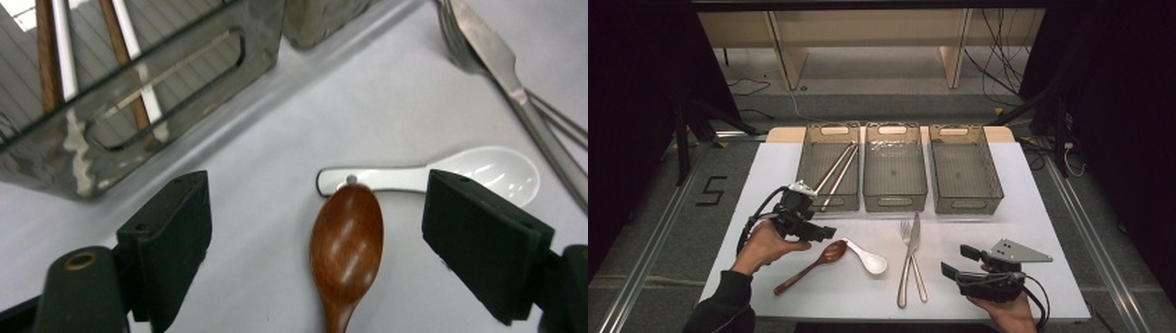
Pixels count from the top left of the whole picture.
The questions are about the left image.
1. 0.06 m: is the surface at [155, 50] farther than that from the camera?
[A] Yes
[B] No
[A] Yes
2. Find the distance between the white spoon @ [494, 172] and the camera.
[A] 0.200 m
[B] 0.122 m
[A] 0.200 m
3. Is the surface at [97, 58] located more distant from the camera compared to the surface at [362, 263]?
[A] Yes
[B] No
[A] Yes
